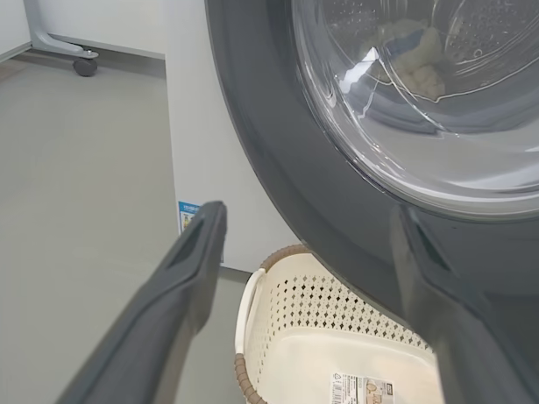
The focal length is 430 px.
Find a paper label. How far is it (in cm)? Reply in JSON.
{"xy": [360, 394], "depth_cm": 52.6}
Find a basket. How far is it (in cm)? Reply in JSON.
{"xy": [321, 346], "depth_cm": 57.8}
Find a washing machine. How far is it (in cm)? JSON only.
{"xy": [520, 42], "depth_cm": 41.3}
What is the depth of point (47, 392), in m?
0.503
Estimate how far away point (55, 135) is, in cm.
95.5
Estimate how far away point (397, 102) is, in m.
0.469
